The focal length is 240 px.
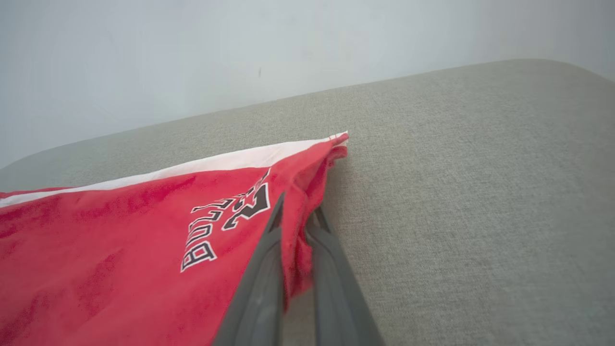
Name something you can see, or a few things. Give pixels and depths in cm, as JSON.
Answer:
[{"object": "red cloth", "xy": [120, 230], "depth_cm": 19.3}]

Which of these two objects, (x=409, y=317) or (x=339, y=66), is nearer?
(x=409, y=317)

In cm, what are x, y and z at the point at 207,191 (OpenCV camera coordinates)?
(-8.8, -0.1, 20.4)

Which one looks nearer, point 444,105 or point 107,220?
point 107,220

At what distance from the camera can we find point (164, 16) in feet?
1.41

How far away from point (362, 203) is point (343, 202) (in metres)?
0.01

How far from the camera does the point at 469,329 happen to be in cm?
11.4

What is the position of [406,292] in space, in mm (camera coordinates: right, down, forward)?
(54, 55, 130)

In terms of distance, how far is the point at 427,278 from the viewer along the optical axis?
5.23 inches

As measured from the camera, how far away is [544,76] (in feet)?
0.91

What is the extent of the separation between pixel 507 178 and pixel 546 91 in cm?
17.2

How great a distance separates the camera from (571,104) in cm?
22.0

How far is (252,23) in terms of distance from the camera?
0.44 m

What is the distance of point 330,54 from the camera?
0.47 metres

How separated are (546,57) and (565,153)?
0.45m

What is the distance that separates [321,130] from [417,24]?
35.2 centimetres

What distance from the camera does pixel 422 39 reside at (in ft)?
1.45

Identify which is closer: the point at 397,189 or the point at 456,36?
the point at 397,189
